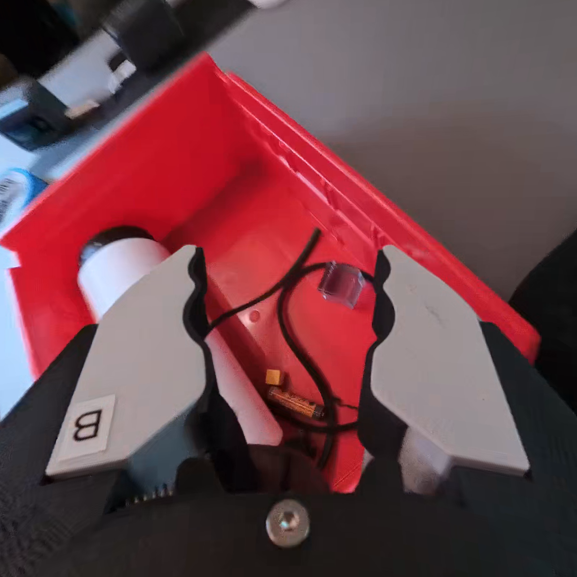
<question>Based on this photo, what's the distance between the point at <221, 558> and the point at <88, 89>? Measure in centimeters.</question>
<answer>about 60 cm</answer>
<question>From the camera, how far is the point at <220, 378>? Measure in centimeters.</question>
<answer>about 23 cm</answer>
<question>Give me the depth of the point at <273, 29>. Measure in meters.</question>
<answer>about 0.40 m</answer>
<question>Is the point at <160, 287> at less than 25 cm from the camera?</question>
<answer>yep</answer>
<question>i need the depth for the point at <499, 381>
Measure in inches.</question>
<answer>about 3 in</answer>
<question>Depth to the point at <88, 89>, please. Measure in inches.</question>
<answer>about 19 in</answer>
